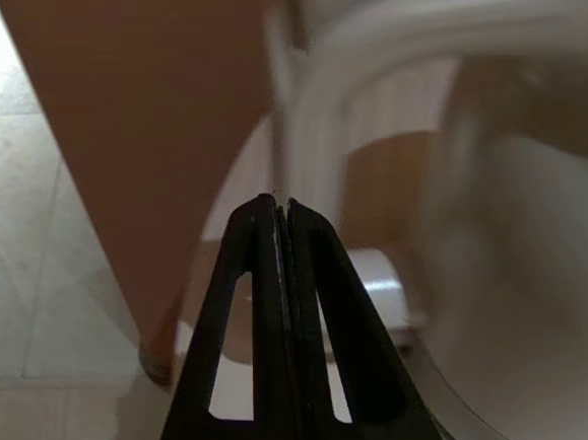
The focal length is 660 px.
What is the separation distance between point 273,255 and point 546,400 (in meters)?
0.107

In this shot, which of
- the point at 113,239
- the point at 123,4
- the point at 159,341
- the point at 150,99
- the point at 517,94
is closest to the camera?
the point at 517,94

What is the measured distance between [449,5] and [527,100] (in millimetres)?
34

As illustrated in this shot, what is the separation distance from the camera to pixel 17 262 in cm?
115.4

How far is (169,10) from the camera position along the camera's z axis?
0.492 m

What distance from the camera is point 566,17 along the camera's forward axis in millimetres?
115

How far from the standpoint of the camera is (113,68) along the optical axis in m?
0.533

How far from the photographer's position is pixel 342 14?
4.48 inches

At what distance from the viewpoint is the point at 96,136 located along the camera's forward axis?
59.7 centimetres

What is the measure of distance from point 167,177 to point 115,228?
0.376ft

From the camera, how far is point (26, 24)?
492 mm

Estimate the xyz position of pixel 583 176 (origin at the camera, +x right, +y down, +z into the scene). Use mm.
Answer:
(56, -8, 137)

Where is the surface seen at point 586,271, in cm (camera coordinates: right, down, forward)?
(6.1, 1.1, 14.7)

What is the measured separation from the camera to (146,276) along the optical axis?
807 millimetres

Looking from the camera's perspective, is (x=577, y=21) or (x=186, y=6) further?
(x=186, y=6)

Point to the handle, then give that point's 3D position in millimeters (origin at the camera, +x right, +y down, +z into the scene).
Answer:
(310, 112), at (3, -20, 128)

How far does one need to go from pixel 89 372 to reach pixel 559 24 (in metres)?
1.037

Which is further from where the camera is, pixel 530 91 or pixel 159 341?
pixel 159 341
